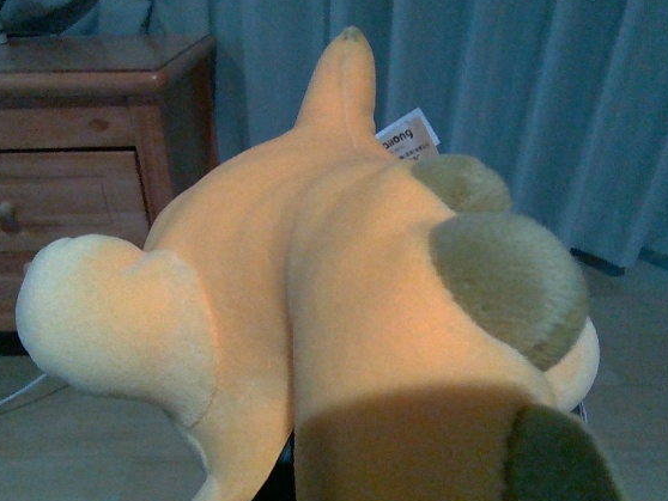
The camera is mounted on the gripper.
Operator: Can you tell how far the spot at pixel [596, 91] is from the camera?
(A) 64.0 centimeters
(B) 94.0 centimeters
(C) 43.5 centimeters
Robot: B
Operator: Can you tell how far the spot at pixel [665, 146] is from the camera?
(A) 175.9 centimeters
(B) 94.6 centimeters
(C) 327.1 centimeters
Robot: B
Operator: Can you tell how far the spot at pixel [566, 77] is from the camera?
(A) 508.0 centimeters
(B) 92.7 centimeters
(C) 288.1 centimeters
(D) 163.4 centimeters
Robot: B
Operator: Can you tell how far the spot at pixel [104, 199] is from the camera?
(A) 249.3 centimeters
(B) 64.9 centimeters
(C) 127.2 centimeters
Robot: B
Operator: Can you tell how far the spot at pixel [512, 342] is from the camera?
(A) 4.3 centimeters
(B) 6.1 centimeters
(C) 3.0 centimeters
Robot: B
